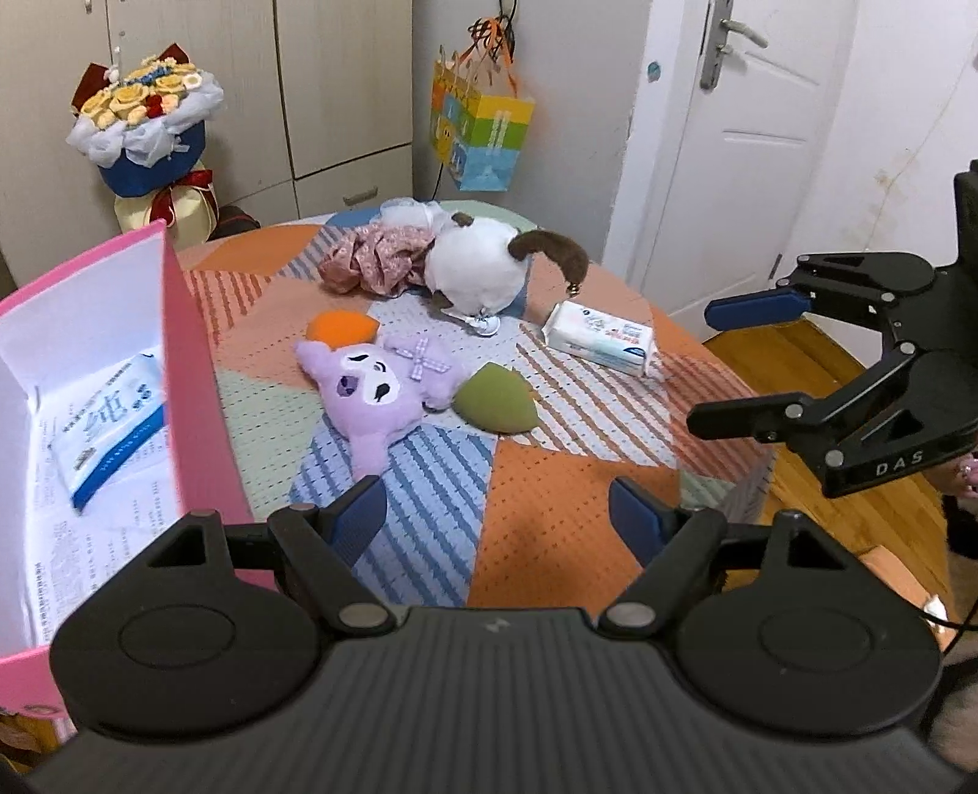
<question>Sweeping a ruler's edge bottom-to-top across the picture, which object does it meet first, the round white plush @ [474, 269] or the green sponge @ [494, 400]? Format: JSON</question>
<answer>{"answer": "the green sponge"}</answer>
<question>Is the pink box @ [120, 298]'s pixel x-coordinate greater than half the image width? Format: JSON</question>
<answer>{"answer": "no"}</answer>
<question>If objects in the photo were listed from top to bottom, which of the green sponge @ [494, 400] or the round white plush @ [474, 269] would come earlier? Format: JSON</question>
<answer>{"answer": "the round white plush"}</answer>
